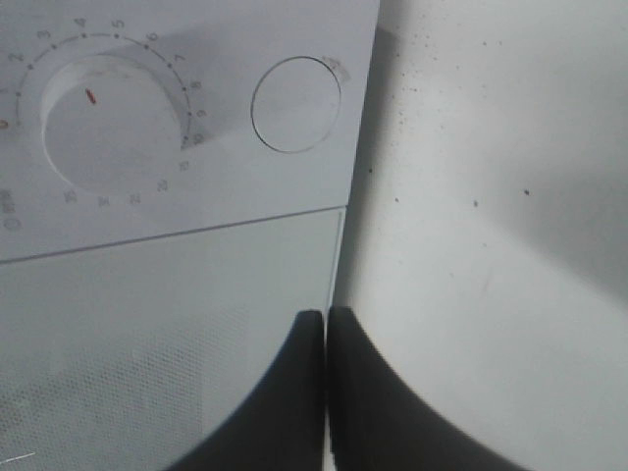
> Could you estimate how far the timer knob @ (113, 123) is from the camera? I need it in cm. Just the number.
13.4
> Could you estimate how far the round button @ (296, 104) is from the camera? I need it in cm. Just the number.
17.1
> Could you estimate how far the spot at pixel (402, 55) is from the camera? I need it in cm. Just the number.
18.5
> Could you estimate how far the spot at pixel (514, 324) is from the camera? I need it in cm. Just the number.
14.6
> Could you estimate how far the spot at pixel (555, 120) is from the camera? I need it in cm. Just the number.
12.8
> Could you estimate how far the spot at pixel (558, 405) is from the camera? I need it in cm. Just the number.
13.4
